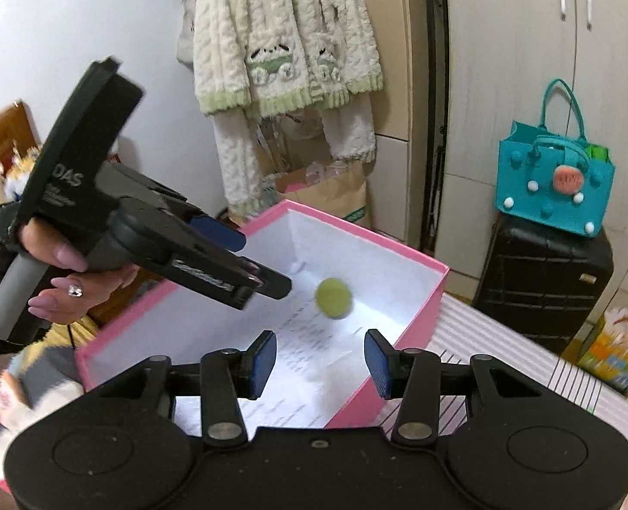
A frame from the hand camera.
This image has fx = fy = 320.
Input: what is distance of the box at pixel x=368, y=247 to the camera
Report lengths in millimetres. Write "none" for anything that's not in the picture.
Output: 319 millimeters.
